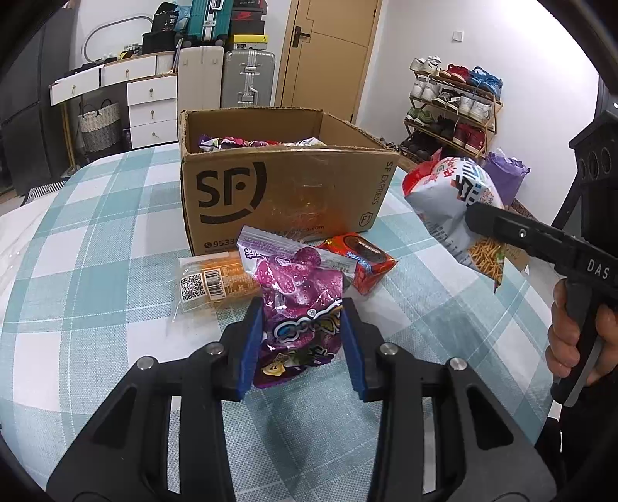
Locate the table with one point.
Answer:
[97,278]

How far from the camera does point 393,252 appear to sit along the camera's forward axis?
12.76 inches

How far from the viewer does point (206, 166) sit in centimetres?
18.3

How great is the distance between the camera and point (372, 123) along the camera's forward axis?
294.1cm

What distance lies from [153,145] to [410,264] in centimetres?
215.8

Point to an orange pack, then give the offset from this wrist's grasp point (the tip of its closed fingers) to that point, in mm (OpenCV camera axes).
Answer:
(211, 280), offset (-78, -1, 65)

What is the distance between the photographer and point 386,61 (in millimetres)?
2340

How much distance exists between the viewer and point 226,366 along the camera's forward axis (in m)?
0.071

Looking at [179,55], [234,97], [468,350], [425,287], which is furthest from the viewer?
[234,97]

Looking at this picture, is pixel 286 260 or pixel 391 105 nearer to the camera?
pixel 286 260

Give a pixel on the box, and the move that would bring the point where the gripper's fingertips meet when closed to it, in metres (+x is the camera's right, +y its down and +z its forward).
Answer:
(286, 193), offset (-0.015, -0.084, 0.107)

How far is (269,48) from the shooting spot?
192.7cm

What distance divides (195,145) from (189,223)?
0.166 m

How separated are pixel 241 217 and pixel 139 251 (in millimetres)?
143

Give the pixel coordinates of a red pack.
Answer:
(359,263)

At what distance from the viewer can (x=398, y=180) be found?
534 mm

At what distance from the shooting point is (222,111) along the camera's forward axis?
30.2cm

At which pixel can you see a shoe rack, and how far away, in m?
[452, 108], 1.466 m

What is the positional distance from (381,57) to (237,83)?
6.983ft

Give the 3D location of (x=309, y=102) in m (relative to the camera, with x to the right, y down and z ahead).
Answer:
(0.104, -1.762, 2.642)

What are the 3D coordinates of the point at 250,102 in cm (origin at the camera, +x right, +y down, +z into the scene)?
(-44.8, -123.2, 181.1)

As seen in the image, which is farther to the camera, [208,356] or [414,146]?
[414,146]
